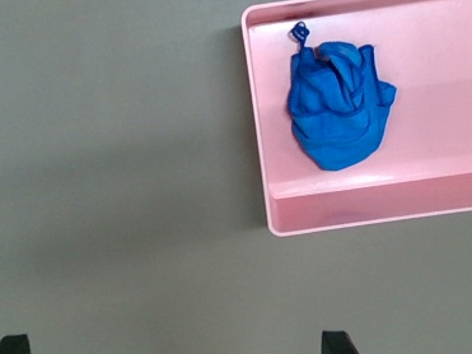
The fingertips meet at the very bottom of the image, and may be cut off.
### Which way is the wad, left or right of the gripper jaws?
right

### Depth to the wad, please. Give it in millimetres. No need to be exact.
558 millimetres

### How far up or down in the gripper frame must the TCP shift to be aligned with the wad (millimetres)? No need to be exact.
80 millimetres up

